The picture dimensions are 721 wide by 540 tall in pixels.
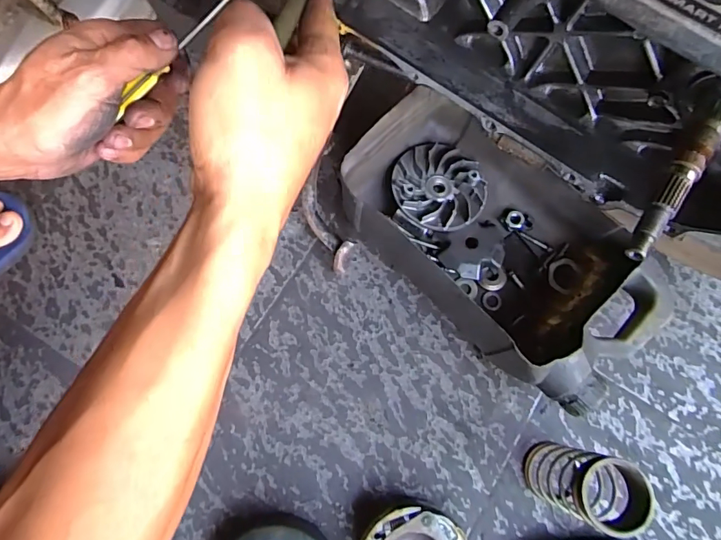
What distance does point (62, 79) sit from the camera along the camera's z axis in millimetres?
259

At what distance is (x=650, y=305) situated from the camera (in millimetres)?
445

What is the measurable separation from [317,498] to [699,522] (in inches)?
15.23

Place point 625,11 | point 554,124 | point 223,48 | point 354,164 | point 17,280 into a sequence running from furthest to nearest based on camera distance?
point 17,280 → point 354,164 → point 554,124 → point 223,48 → point 625,11

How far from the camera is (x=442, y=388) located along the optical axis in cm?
49.5

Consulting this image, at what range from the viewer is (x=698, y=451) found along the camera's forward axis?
484mm

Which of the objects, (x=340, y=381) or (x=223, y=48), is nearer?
(x=223, y=48)

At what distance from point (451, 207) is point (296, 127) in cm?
33.6

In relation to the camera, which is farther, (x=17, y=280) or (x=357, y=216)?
(x=17, y=280)

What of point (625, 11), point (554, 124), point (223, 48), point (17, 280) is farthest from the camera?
point (17, 280)

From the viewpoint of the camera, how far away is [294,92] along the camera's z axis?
0.677ft

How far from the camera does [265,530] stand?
1.410 ft

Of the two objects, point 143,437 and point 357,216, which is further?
point 357,216

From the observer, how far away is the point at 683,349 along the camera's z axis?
1.671 ft

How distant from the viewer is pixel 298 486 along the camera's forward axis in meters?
0.47

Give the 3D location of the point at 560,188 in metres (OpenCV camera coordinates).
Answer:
(0.203, -0.083, 0.469)

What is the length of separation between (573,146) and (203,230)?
10.22 inches

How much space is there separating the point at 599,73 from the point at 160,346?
31.4 centimetres

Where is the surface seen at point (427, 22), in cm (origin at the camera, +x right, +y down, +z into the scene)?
(4.9, -18.1, 33.9)

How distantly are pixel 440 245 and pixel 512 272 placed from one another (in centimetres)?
8.5

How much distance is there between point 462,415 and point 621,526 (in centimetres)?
16.6

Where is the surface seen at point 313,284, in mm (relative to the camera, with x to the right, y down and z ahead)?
(-52, 16, 518)

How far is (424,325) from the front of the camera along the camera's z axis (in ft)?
1.68
